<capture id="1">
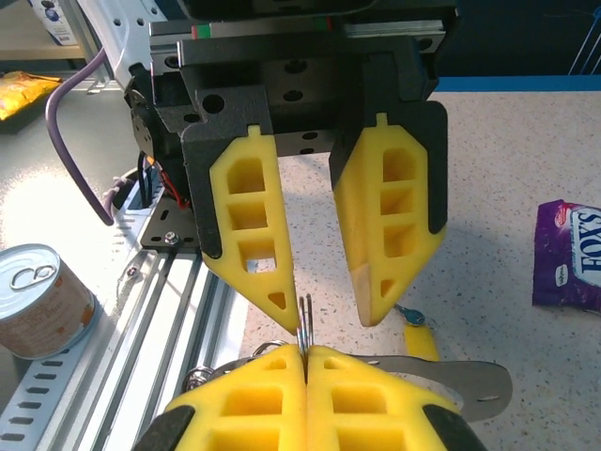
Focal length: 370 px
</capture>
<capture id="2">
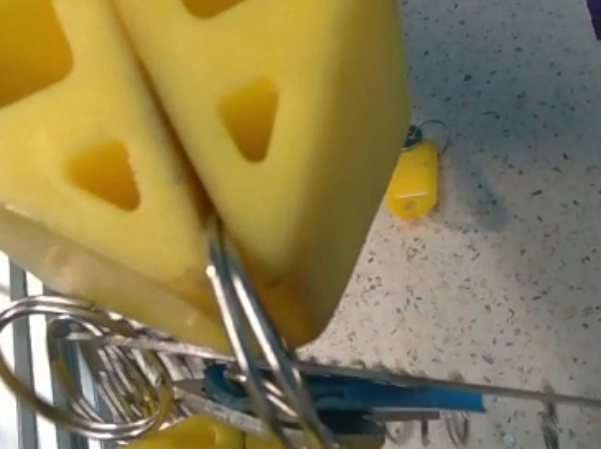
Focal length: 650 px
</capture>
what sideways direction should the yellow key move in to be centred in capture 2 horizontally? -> left
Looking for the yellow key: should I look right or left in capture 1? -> right
